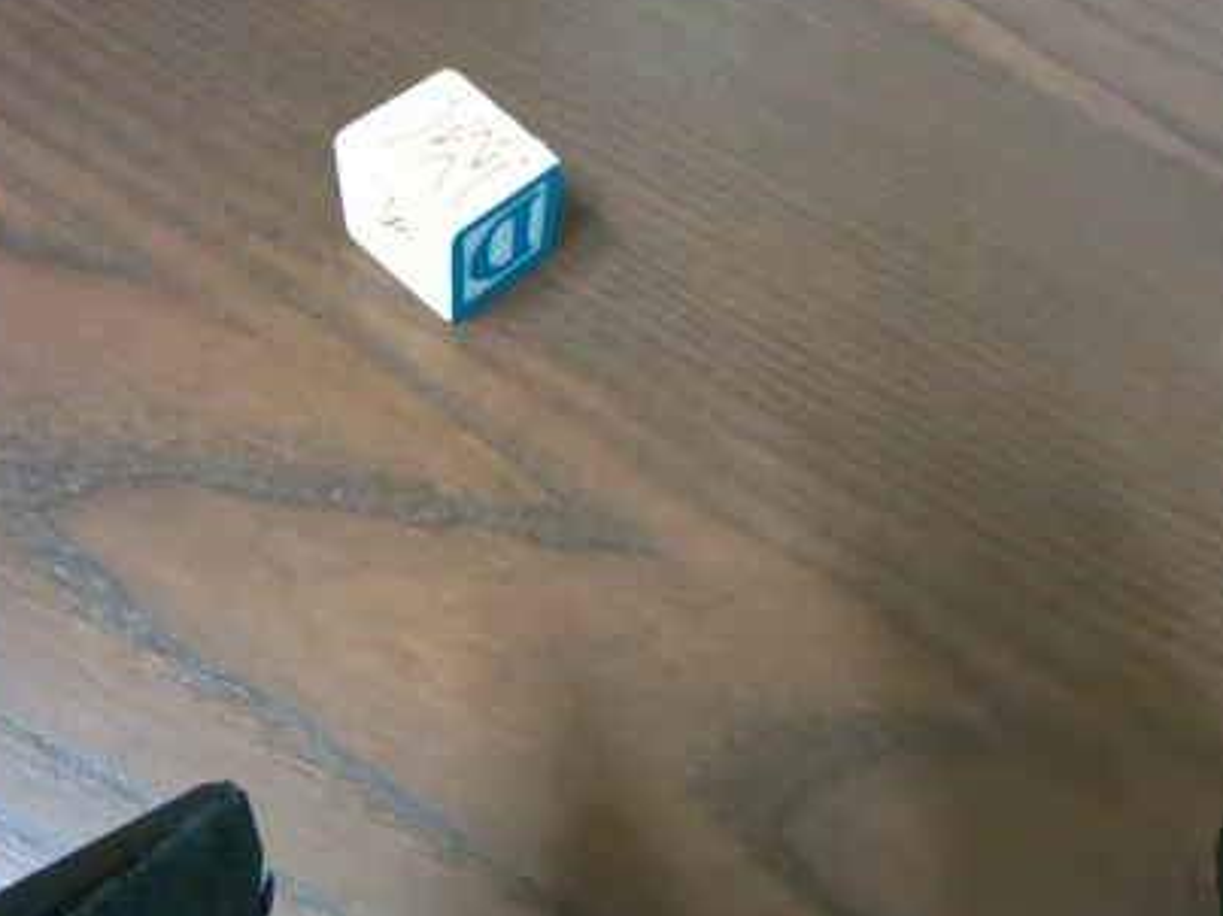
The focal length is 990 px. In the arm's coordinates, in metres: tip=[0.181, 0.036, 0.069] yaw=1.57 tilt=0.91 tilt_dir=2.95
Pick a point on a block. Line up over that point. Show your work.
Block: at (447, 177)
Where the gripper would land: (612, 910)
Offset right in the picture ≈ -0.041 m
Offset up in the picture ≈ 0.119 m
Picture right, in the arm's axes = (cos(yaw), sin(yaw)) = (cos(1.57), sin(1.57)) = (0.001, 1.000)
Picture up, in the arm's axes = (-sin(yaw), cos(yaw)) = (-1.000, 0.001)
Move = offset right × picture right + offset up × picture up = -0.041 × (0.001, 1.000) + 0.119 × (-1.000, 0.001) = (-0.119, -0.041) m
New position = tip + move = (0.181, 0.036) + (-0.119, -0.041) = (0.062, -0.005) m
Distance to move = √((-0.119)² + (-0.041)²) = 0.126 m
Lined up already (within 0.02 m)? 0.126 ≥ 0.02, so no
